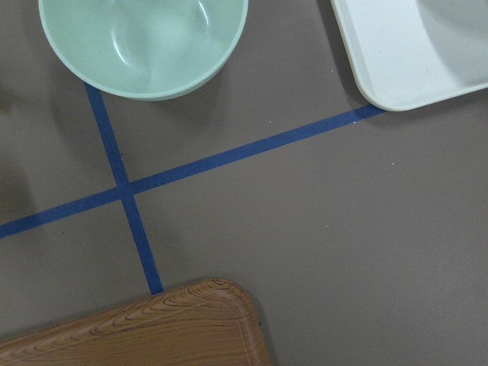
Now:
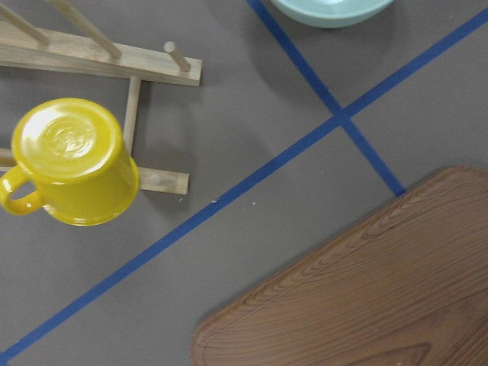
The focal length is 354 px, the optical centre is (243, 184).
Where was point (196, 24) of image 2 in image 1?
[5, 38]
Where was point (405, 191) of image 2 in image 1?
[161, 291]
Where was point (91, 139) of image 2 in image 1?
out of view
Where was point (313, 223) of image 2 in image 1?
[53, 298]
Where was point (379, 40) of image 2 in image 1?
[190, 123]
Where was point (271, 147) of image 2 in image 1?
[38, 199]
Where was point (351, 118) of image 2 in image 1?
[134, 195]
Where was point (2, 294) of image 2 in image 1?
out of view
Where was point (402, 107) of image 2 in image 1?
[189, 201]
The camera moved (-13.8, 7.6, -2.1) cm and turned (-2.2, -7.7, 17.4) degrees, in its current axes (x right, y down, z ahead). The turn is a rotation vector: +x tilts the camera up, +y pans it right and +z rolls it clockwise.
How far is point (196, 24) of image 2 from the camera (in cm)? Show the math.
Match in image 1: (5, 38)
Lens distortion: small
Corrected for the turn = (5, 38) rotated by (2.2, 7.7, -17.4) degrees = (35, 101)
Disparity in x = 35 - 196 = -161 px
Pixels from centre = 35 - 243 = -208 px
Depth = (focal length × move right - pixels from centre × move ahead) / disparity = (354 × (-13.8) - (-208) × (-2.1)) / (-161) = (-4885.2 - 436.8) / (-161) = -5322 / (-161) = 33.1 cm
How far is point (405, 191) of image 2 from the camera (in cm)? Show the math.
Match in image 1: (161, 291)
Lens distortion: small
Corrected for the turn = (161, 291) rotated by (2.2, 7.7, -17.4) degrees = (242, 287)
Disparity in x = 242 - 405 = -163 px
Pixels from centre = 242 - 243 = -1 px
Depth = (focal length × move right - pixels from centre × move ahead) / disparity = (354 × (-13.8) - (-1) × (-2.1)) / (-163) = (-4885.2 - 2.1) / (-163) = -4887.3 / (-163) = 30.0 cm
